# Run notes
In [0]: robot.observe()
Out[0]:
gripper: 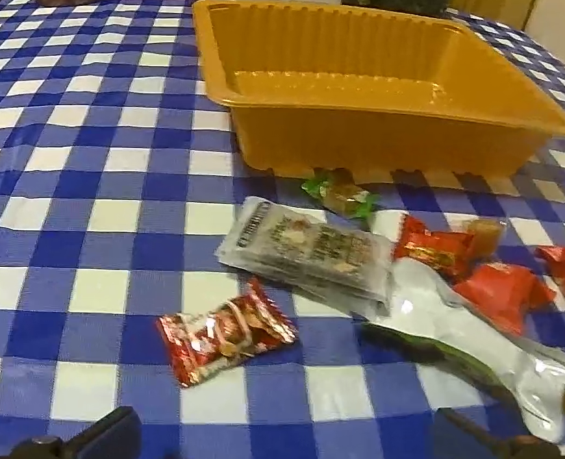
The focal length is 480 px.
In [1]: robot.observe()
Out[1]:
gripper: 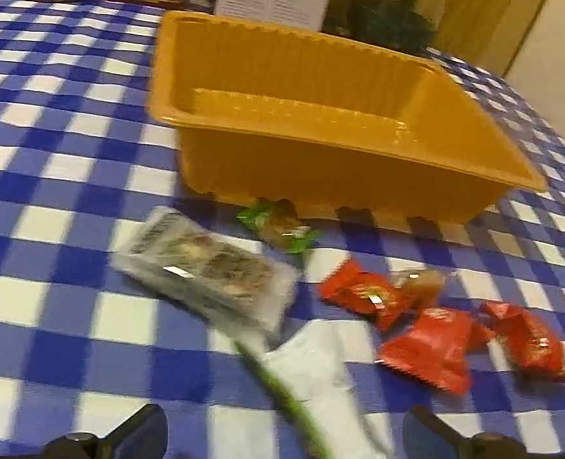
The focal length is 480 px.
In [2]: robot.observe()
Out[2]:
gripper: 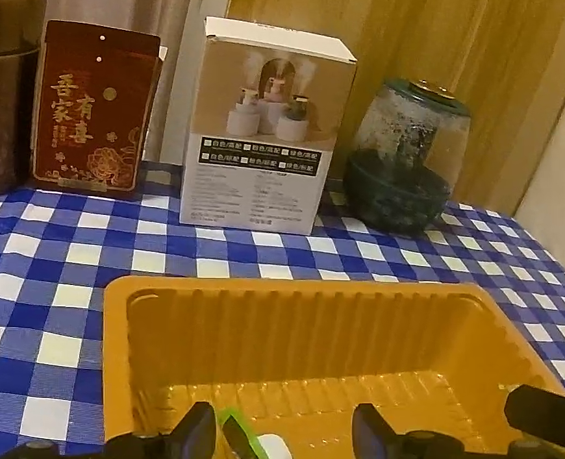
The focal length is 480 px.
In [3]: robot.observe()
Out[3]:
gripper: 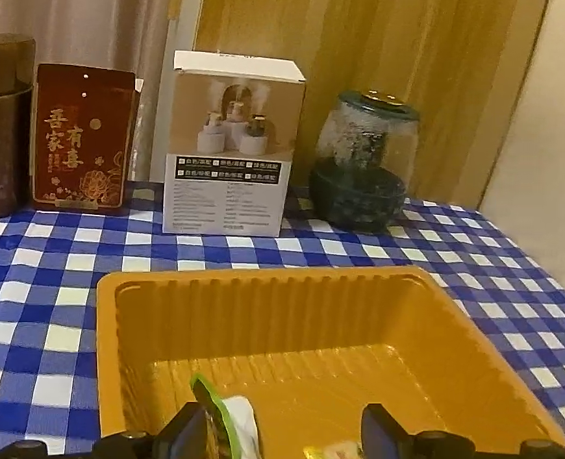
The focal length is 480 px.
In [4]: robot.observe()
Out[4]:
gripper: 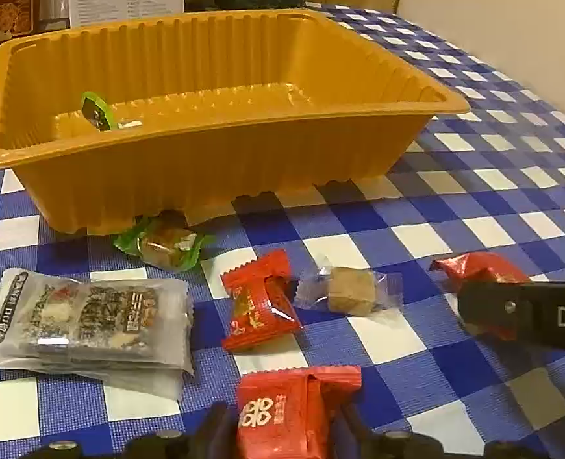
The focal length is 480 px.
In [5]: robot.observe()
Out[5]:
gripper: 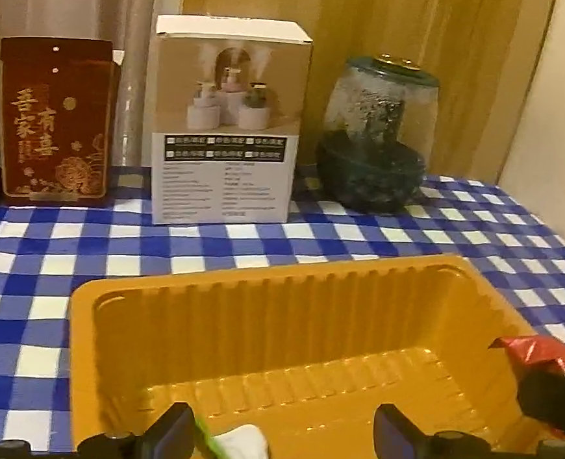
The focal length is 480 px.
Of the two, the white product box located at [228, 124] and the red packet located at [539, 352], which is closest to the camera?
red packet
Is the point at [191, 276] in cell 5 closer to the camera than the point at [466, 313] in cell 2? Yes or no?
Yes
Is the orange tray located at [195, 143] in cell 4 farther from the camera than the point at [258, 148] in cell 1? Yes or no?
No
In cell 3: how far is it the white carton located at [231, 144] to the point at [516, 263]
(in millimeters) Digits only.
436
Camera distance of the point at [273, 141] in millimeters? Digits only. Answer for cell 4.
250
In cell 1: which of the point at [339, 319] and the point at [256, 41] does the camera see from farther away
point at [256, 41]
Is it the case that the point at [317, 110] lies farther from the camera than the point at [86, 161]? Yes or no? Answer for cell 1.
Yes
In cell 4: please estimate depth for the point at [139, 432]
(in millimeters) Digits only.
159
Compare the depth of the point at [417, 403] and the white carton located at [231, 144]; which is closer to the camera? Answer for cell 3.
point at [417, 403]
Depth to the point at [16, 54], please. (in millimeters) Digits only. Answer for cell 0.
418
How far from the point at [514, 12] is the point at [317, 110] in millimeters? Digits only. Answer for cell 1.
539
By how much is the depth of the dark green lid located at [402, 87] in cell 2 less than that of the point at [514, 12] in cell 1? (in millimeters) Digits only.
226
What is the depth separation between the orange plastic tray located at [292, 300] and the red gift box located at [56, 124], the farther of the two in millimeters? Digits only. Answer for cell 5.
107
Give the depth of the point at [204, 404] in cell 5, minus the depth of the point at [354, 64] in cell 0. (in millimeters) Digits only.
-172
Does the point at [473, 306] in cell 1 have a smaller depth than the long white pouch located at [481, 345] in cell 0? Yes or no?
No
